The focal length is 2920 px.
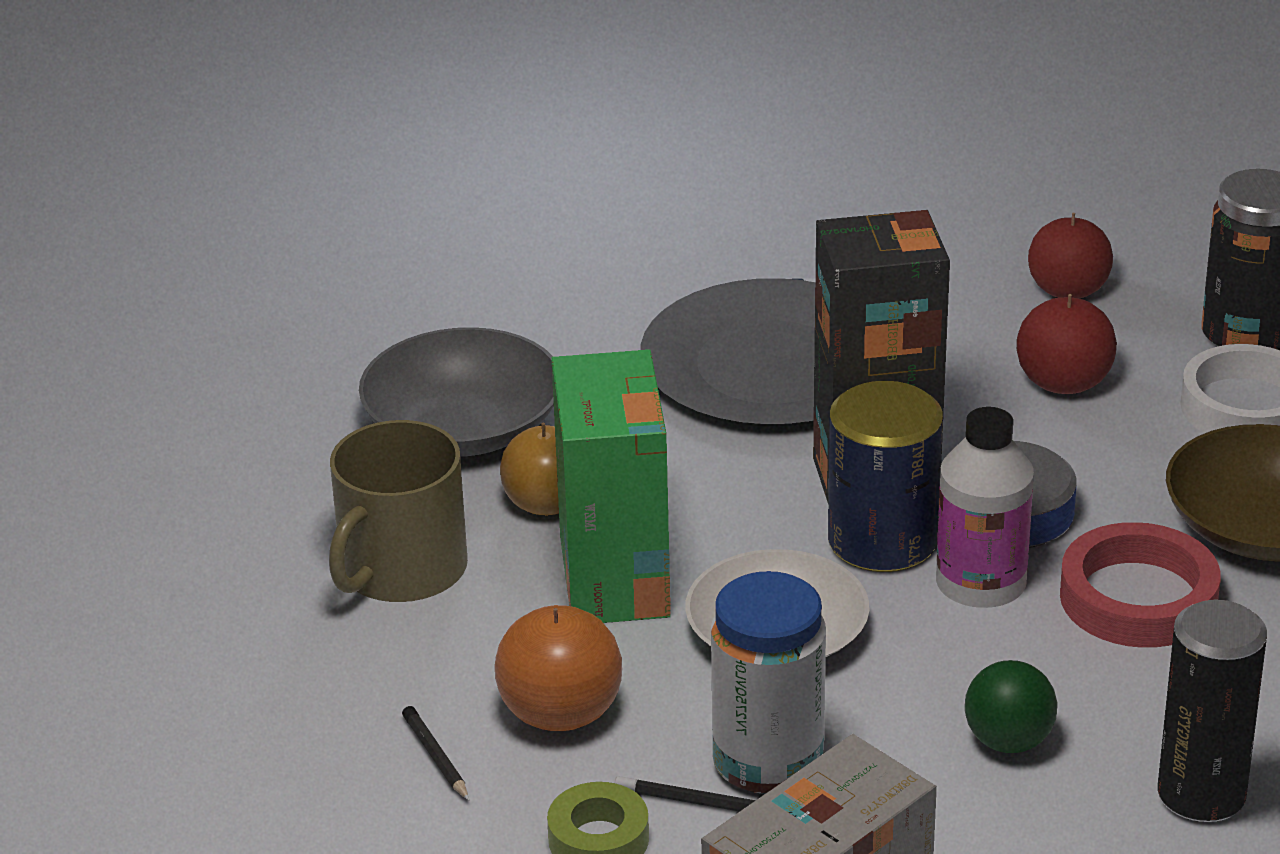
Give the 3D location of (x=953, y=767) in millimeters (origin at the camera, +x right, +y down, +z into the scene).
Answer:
(192, 209, 1794)

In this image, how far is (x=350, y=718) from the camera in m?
1.845

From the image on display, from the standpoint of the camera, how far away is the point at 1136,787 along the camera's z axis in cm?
177.5

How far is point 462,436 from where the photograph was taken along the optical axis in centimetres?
208.9

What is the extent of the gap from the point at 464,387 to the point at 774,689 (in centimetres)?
49.9

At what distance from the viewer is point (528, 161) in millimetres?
2418

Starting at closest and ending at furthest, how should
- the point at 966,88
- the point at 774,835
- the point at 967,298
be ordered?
the point at 774,835 < the point at 967,298 < the point at 966,88

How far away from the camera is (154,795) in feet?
5.873

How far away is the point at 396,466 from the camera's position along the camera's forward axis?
1.978 metres

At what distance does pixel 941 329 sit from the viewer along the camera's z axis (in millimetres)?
1935

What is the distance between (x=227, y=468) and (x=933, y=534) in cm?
50.4

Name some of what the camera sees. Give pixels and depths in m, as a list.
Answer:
- jar (767, 679): 1.718 m
- bowl (462, 385): 2.138 m

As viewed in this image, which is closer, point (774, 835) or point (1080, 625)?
point (774, 835)

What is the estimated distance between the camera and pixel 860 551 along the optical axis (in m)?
1.945

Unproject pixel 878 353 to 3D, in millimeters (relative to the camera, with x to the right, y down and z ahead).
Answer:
(158, -49, 1939)

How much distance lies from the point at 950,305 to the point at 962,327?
3.2 cm

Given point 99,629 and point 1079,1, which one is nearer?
point 99,629

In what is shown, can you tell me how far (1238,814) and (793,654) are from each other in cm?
28.9
